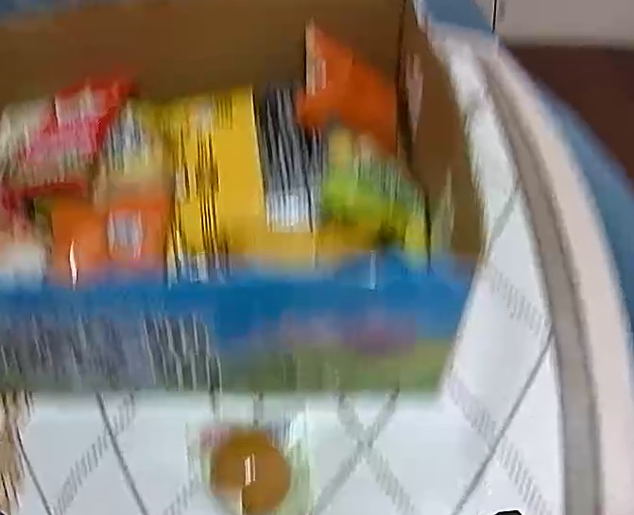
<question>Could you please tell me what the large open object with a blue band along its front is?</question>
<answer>It is a cardboard box.</answer>
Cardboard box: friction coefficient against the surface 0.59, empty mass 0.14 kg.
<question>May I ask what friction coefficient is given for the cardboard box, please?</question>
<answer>It is 0.59.</answer>
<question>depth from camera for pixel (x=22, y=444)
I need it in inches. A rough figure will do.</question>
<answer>12 in</answer>
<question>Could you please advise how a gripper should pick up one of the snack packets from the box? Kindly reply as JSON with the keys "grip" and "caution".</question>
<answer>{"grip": "pinch the packet gently by an edge and lift it straight up", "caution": "avoid squeezing hard, as the contents could be crushed"}</answer>
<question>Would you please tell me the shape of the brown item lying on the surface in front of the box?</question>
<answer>It looks round.</answer>
